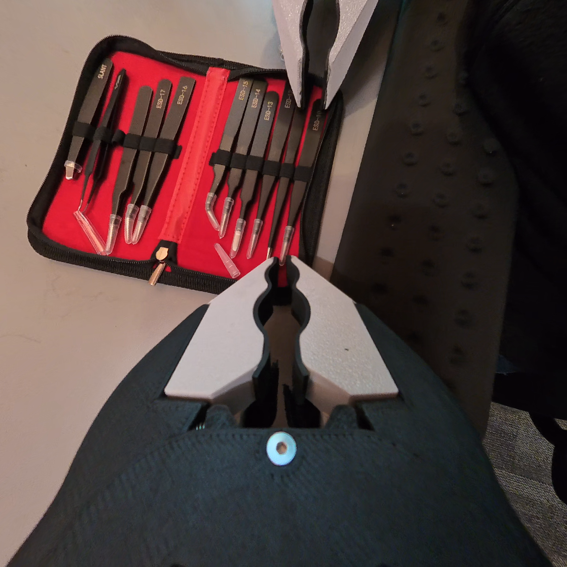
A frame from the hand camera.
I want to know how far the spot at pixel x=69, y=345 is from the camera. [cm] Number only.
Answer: 15.2
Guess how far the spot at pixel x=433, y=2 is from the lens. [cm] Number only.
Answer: 16.6
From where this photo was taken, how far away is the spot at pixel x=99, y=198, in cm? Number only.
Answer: 16.4
